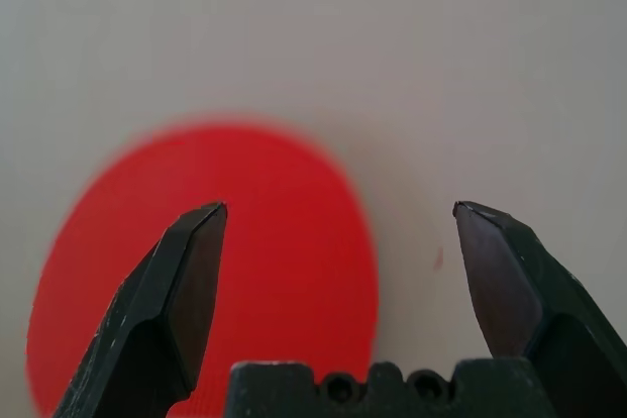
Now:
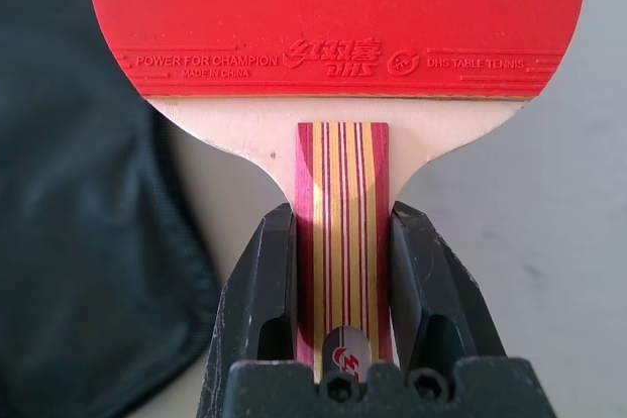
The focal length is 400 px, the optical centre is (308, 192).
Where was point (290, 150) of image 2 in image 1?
out of view
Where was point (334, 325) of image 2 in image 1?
out of view
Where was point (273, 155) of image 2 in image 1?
out of view
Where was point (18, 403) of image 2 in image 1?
out of view
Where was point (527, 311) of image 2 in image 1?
out of view
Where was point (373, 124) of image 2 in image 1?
out of view
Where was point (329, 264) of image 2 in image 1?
out of view
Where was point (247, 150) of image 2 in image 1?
out of view
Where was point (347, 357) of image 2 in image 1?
out of view
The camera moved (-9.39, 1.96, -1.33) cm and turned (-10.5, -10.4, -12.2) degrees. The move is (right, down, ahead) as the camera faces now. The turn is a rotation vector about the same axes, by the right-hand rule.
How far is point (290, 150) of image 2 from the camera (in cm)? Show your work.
Same point in image 1: out of view, so can't triangulate
Depth ≈ 11.1 cm
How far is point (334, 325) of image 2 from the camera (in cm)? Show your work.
Same point in image 1: out of view, so can't triangulate
Depth ≈ 10.5 cm
